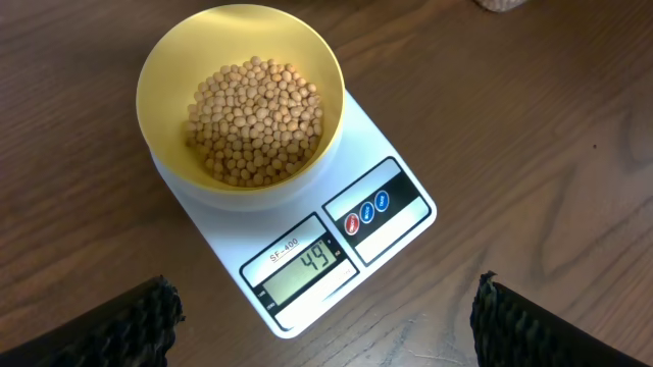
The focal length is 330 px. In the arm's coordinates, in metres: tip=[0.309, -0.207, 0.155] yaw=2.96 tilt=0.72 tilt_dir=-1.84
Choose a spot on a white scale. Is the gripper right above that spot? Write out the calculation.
White scale: at (305, 254)
Where the gripper would land: (311, 284)
Gap right in the image ≈ -0.005 m
Gap up in the image ≈ 0.020 m
Image right, in the arm's axes = (cos(yaw), sin(yaw)) = (cos(2.96), sin(2.96)) = (-0.984, 0.181)
Image up, in the arm's axes = (-sin(yaw), cos(yaw)) = (-0.181, -0.984)
Move = gap right × image right + gap up × image up = -0.005 × (-0.984, 0.181) + 0.020 × (-0.181, -0.984) = (0.001, -0.021) m
Goal = tip + move = (0.309, -0.207) + (0.001, -0.021) = (0.310, -0.228) m
Length of the move = √(0.001² + (-0.021)²) = 0.021 m
Lined up (within 0.02 m)? 0.021 ≥ 0.02, so no
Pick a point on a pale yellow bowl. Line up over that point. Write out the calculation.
Pale yellow bowl: at (240, 75)
Where the gripper would land: (311, 284)
Gap right in the image ≈ -0.055 m
Gap up in the image ≈ 0.142 m
Image right, in the arm's axes = (cos(yaw), sin(yaw)) = (cos(2.96), sin(2.96)) = (-0.984, 0.181)
Image up, in the arm's axes = (-sin(yaw), cos(yaw)) = (-0.181, -0.984)
Move = gap right × image right + gap up × image up = -0.055 × (-0.984, 0.181) + 0.142 × (-0.181, -0.984) = (0.028, -0.150) m
Goal = tip + move = (0.309, -0.207) + (0.028, -0.150) = (0.337, -0.357) m
Length of the move = √(0.028² + (-0.150)²) = 0.153 m
Already lined up (within 0.02 m)? 0.153 ≥ 0.02, so no
